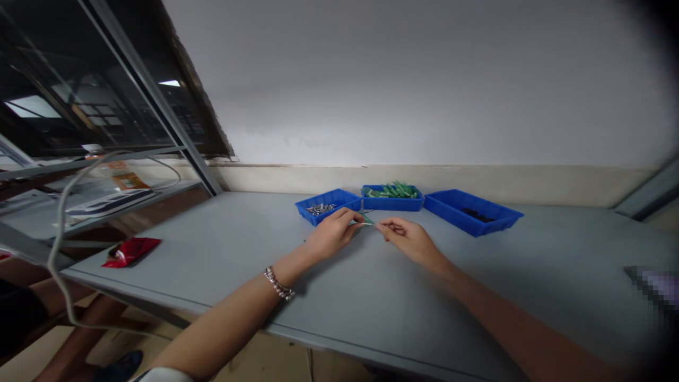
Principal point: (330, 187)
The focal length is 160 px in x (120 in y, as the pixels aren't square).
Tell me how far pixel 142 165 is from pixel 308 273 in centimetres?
101.3

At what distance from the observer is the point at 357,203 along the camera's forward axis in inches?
16.17

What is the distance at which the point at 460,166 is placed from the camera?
16.11 inches

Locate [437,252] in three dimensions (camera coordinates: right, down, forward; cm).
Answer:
(14.4, 11.6, 21.9)

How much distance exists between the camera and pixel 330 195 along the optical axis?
466 mm

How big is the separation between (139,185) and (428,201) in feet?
2.984

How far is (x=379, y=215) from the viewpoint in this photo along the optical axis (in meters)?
0.406

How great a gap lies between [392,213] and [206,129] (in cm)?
67.3

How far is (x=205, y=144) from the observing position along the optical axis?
22.87 inches

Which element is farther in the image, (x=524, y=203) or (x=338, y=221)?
(x=524, y=203)

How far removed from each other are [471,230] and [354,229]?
0.241 meters

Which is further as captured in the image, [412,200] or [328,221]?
[412,200]

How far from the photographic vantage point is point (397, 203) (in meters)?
0.406

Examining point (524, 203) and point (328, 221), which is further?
point (524, 203)

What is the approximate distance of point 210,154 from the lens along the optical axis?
0.596m

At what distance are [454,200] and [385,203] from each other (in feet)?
0.568

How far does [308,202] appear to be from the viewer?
1.401ft

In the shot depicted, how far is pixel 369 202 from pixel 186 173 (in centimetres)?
77.3

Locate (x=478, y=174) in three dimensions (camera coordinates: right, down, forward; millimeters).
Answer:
(366, -41, 403)

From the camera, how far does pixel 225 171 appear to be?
607 mm

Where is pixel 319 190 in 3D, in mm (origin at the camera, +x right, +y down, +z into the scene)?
(-38, 13, 554)
